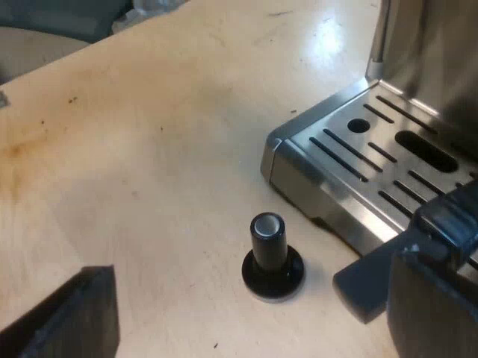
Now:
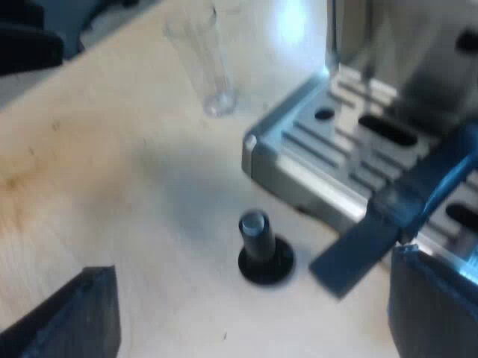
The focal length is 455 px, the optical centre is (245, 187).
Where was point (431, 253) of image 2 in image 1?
hidden
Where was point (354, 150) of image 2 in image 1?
[387, 167]
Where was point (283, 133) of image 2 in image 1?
[311, 139]
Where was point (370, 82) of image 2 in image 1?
[411, 100]
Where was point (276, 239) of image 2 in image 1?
[289, 247]
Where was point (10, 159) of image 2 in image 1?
[18, 127]
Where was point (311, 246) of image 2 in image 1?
[323, 262]
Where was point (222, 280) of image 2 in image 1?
[222, 285]
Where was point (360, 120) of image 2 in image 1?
[396, 137]
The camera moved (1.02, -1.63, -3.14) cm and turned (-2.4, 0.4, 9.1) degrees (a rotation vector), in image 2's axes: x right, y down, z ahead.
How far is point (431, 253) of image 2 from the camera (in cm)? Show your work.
Match in image 1: hidden, so can't triangulate
Estimated depth ≈ 32.7 cm
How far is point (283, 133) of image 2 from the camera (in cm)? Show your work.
Match in image 1: (311, 139)
Lens distortion: small
Corrected for the turn = (311, 139) rotated by (2.4, -0.4, -9.1) degrees = (298, 110)
Parallax in y = 110 - 133 = -23 px
Pixels from centre = 110 - 187 = -77 px
Depth = (focal length × move down - pixels from centre × move ahead) / parallax = (455 × (-1.63) - (-77) × (-3.14)) / (-23) = (-741.65 - 241.78) / (-23) = -983.43 / (-23) = 42.8 cm
